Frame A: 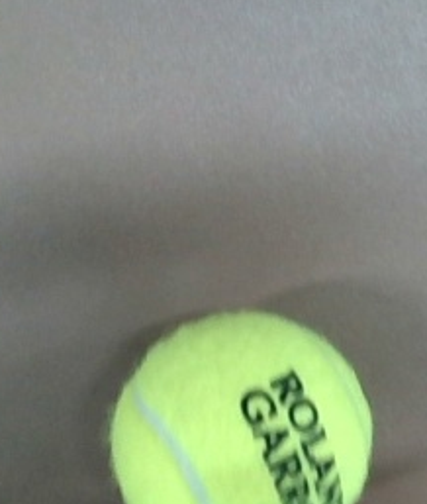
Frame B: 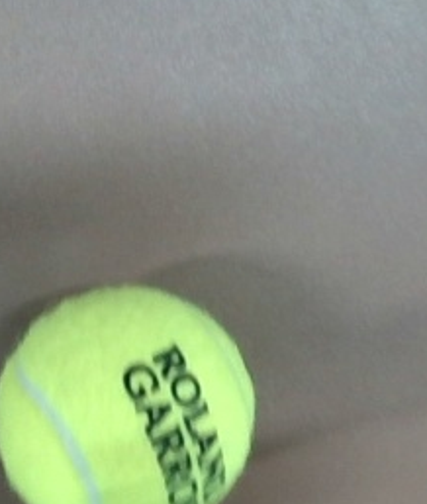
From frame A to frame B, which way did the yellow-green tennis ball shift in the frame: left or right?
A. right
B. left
B. left
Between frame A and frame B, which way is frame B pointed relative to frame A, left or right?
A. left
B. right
B. right
